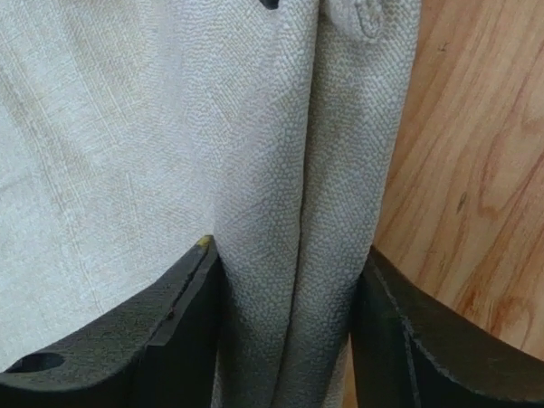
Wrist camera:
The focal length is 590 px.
> Estimate the distance from the camera to the spot at pixel [401, 191].
16.1 cm
> Estimate the distance from the camera to the spot at pixel [360, 345].
12.6 cm
> Estimate the distance from the camera to the spot at pixel [420, 379].
7.5 cm
> Estimate the distance from the camera to the spot at pixel [434, 121].
15.7 cm
> Estimate the distance from the camera to the spot at pixel [194, 5].
16.5 cm
> Estimate the distance from the camera to the spot at pixel [159, 26].
18.8 cm
